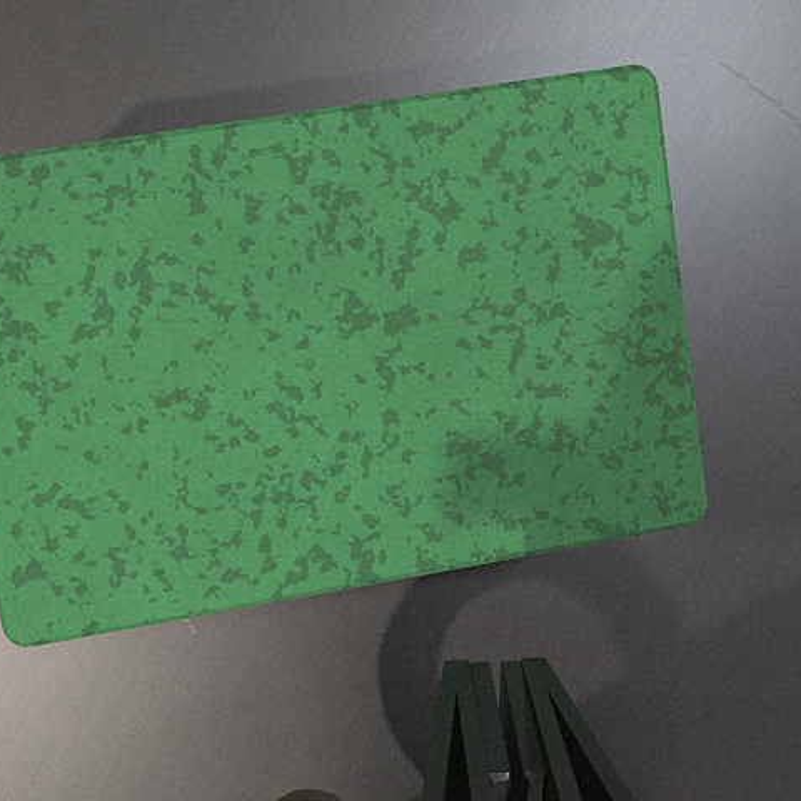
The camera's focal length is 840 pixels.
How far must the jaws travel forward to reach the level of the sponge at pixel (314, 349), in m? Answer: 0.032 m
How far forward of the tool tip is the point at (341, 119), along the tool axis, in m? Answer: 0.040 m
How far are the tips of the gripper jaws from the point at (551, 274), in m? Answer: 0.056 m
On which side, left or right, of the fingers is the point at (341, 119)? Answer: left
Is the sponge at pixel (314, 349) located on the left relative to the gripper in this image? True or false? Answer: true
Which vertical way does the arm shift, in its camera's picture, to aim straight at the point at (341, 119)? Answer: up
